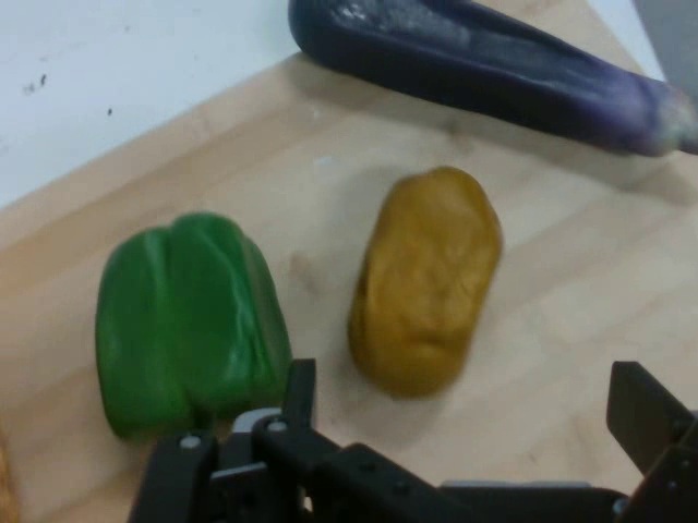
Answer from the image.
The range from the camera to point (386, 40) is 30 centimeters.
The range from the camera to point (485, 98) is 31 centimeters.
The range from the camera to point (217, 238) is 26 centimeters.
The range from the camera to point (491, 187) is 31 centimeters.
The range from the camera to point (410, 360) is 25 centimeters.
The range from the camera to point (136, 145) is 33 centimeters.
